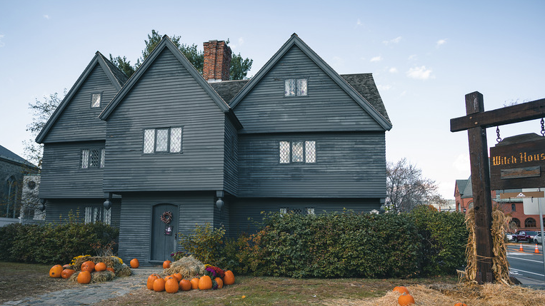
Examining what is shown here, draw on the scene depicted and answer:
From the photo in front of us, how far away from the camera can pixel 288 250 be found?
1301 cm

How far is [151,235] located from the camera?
16285mm

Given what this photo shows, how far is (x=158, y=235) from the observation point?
16.3 metres

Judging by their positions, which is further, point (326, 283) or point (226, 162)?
point (226, 162)

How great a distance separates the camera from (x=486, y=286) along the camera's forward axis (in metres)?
7.35

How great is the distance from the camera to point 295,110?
1824cm

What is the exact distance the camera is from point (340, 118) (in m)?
17.9

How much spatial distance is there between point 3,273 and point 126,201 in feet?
17.0

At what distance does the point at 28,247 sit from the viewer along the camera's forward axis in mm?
16324

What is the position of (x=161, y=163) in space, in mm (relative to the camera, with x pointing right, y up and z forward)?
(-4896, -472, 15925)

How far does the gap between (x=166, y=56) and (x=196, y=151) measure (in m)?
4.83

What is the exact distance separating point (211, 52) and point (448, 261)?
17182 mm

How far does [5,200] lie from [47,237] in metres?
32.3

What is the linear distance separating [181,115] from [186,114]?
0.28m

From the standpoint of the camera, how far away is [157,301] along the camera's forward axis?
9.27m

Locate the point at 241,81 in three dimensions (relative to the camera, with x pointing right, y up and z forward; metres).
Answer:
(-1.91, 4.35, 21.86)

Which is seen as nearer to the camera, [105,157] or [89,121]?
[105,157]

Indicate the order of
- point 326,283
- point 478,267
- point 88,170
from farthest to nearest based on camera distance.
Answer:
point 88,170 → point 326,283 → point 478,267

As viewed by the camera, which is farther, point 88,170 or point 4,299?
point 88,170

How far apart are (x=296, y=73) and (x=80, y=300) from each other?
45.1ft

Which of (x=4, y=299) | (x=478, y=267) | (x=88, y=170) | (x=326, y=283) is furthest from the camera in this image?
(x=88, y=170)

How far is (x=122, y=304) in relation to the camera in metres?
8.84

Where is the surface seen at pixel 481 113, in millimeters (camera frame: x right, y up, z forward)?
(4578, 863, 7856)
